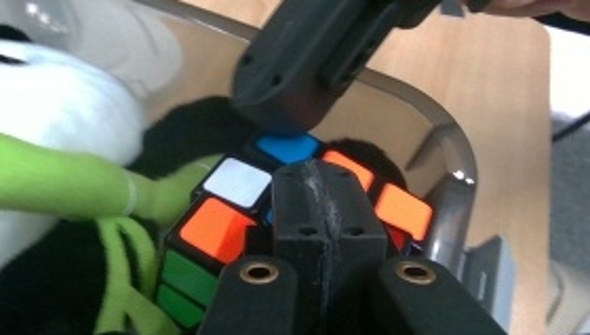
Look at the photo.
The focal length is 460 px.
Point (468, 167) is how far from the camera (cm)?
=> Point (468, 167) is at a depth of 15.1 cm.
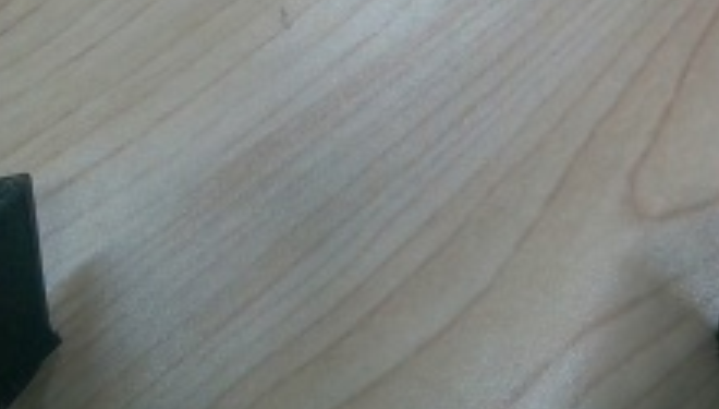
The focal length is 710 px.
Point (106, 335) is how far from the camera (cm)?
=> Point (106, 335) is at a depth of 9.6 cm.
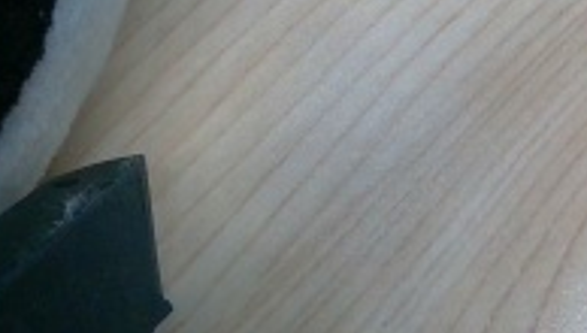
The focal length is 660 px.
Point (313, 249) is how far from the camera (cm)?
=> Point (313, 249) is at a depth of 10.1 cm.
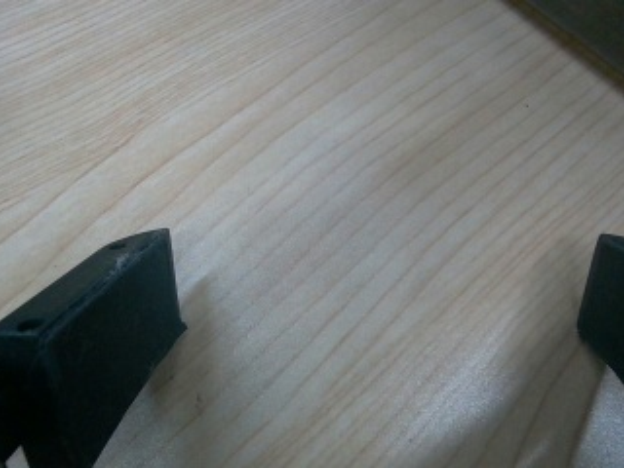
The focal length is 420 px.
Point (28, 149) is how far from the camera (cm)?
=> Point (28, 149) is at a depth of 12.2 cm.
